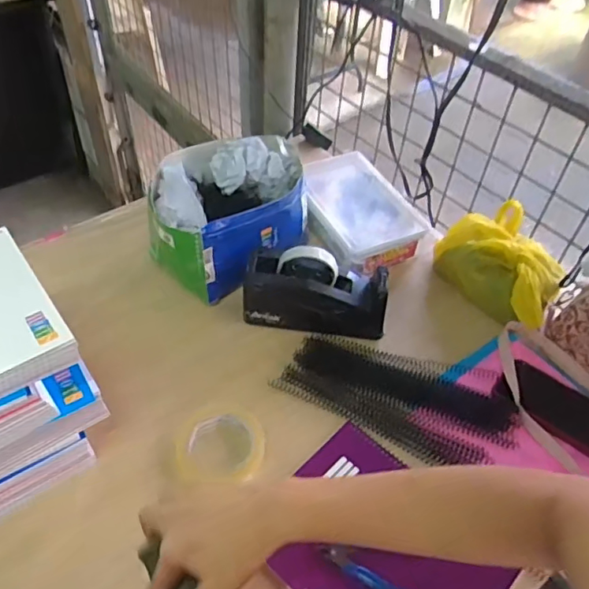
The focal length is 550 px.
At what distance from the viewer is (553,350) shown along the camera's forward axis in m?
0.806

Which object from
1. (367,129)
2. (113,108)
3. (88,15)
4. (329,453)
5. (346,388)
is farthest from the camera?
(113,108)

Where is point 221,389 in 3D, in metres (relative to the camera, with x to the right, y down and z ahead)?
(-0.101, 0.131, 0.747)

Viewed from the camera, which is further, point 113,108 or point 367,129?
point 113,108

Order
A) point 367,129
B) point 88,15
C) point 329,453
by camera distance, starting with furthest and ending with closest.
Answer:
point 88,15 > point 367,129 > point 329,453

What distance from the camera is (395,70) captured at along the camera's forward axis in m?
0.949

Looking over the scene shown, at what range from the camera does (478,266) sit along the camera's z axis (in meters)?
0.817

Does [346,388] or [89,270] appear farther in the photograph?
[89,270]

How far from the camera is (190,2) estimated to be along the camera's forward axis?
1968 mm

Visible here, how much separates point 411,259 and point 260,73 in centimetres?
50.8

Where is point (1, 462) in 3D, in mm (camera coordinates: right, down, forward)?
(-312, 179, 562)

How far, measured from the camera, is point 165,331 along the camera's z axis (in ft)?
2.650

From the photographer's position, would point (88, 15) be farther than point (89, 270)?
Yes

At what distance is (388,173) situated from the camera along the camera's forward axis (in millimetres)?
1071

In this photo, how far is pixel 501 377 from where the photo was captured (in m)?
0.753

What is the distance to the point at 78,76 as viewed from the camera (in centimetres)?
213.6

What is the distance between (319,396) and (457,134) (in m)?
0.490

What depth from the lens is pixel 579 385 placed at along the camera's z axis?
2.586ft

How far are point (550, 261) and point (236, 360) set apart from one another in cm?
49.2

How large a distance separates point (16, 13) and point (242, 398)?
2.218 meters

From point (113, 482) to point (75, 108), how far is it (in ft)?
7.687

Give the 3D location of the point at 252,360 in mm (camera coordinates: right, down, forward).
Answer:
(-59, 94, 764)

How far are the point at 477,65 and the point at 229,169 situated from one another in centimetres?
39.4
